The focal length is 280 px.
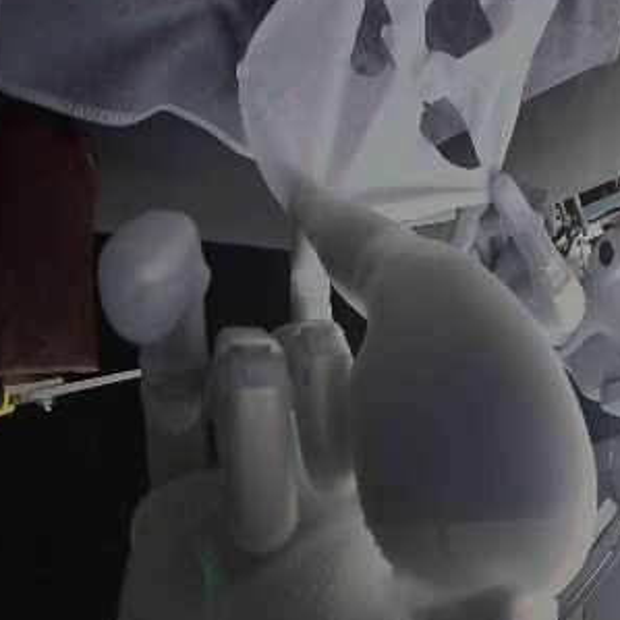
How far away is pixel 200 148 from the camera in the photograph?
0.172 m

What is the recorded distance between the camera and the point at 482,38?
114 millimetres

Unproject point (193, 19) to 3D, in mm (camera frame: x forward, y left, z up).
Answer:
(92, 55, 99)

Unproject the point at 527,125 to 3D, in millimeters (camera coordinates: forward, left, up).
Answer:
(195, -208, 148)

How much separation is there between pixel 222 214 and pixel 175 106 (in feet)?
0.399

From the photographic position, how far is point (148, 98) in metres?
0.112

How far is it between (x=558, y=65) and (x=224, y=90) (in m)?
0.238

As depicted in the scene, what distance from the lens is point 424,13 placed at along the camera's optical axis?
4.16 inches

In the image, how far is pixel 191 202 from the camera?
0.726 feet

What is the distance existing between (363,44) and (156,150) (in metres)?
0.138

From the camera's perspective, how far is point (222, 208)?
24.4cm

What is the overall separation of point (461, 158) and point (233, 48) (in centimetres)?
23.5

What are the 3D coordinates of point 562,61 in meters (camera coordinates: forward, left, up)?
(0.118, -0.182, 0.153)

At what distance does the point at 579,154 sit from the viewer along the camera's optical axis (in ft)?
0.796

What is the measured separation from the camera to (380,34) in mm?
117

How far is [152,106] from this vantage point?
118 millimetres
